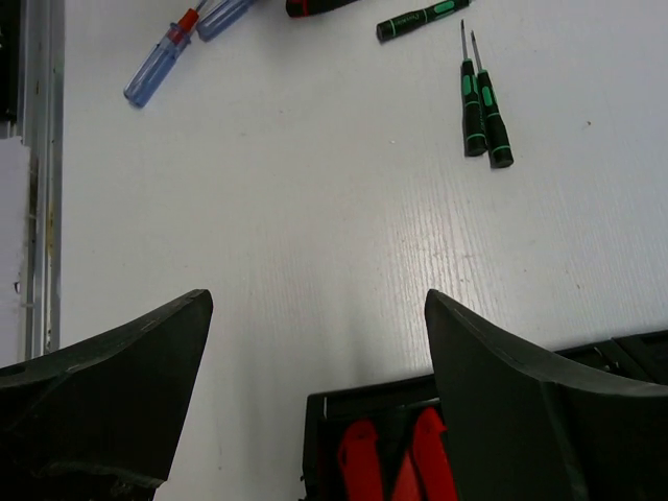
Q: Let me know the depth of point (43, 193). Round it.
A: 0.43 metres
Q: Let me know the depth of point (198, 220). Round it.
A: 0.40 metres
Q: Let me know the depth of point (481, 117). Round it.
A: 0.37 metres
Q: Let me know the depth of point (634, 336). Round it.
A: 0.30 metres
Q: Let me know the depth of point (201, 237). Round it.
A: 0.40 metres
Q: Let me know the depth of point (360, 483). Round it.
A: 0.30 metres
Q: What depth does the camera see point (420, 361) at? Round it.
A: 0.35 metres
